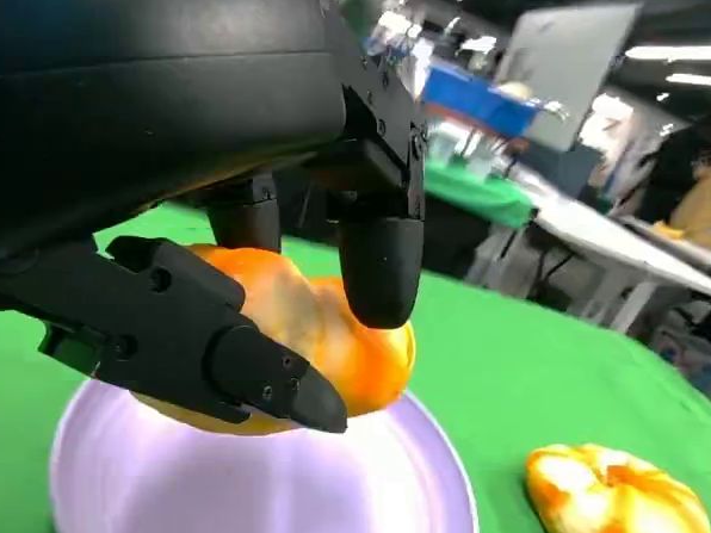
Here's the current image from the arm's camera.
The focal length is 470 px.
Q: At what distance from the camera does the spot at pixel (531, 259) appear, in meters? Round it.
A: roughly 3.11 m
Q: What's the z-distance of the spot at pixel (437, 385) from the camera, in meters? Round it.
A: roughly 0.37 m
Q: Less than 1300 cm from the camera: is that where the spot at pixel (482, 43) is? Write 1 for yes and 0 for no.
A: 1
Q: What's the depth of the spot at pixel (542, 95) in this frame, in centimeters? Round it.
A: roughly 132 cm
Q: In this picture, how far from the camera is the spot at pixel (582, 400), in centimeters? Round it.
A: roughly 44 cm
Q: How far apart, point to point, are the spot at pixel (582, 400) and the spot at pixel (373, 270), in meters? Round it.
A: roughly 0.38 m
